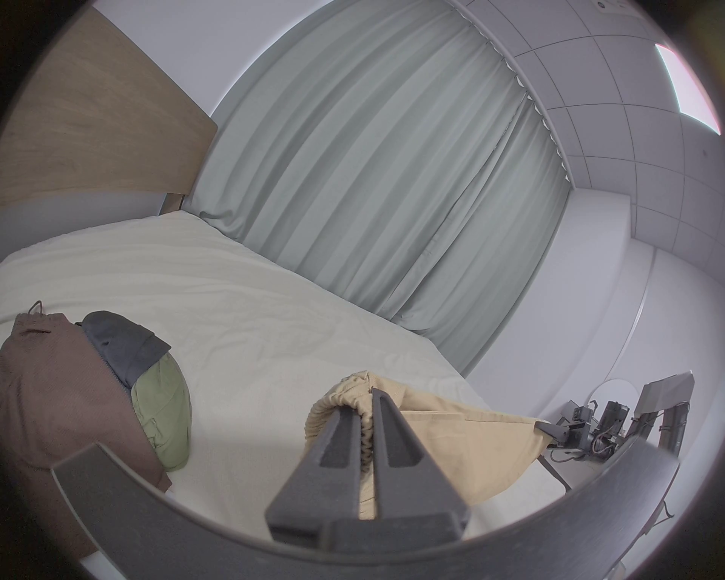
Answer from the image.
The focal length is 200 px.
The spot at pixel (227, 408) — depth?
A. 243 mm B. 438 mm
A. 243 mm
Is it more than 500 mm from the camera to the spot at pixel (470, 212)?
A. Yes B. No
A. Yes
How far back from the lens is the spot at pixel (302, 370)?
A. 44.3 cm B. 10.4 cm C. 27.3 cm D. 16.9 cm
A. 44.3 cm
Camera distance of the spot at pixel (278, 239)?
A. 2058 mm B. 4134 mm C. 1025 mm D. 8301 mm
C. 1025 mm
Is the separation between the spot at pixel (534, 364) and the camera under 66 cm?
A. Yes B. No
B. No
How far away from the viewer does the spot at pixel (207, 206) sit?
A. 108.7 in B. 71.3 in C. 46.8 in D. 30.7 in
D. 30.7 in
